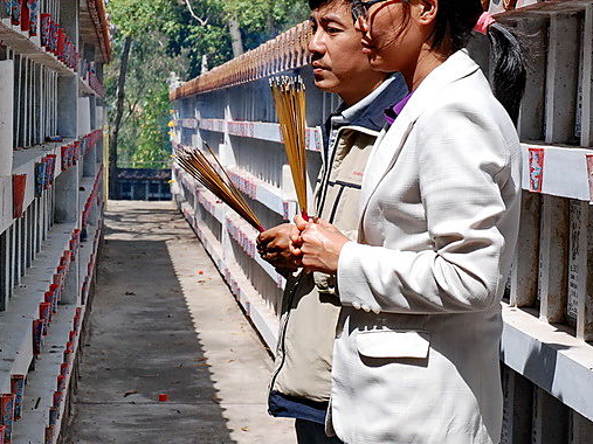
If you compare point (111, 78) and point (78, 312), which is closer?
point (78, 312)

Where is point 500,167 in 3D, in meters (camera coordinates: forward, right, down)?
(2.41, 0.39, -0.10)

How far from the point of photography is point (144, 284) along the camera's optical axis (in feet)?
50.1

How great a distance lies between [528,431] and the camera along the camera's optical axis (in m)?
4.53

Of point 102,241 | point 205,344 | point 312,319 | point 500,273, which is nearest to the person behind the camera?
point 500,273

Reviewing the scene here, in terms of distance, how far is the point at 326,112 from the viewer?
8612 millimetres

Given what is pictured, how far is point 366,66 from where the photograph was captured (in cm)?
335

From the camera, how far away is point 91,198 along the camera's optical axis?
583 inches

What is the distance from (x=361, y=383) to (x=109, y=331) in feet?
31.4

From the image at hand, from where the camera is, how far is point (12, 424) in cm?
476

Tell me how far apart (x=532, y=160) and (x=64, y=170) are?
490 cm

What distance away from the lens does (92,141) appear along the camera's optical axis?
1577 cm

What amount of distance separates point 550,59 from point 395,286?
212 centimetres

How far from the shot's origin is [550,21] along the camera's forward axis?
14.2ft

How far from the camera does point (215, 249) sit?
16.6 meters

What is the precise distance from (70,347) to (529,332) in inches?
166

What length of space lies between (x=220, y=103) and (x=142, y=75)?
28264mm

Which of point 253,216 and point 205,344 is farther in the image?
point 205,344

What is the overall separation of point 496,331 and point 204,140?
1816cm

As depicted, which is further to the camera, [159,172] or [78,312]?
[159,172]

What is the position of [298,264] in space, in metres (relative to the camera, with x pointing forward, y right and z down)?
(2.71, 0.01, 0.09)

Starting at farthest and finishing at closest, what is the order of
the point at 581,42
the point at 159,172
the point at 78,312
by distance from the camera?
the point at 159,172 > the point at 78,312 > the point at 581,42

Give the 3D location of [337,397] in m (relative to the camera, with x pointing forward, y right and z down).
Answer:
(2.61, 0.08, 0.36)
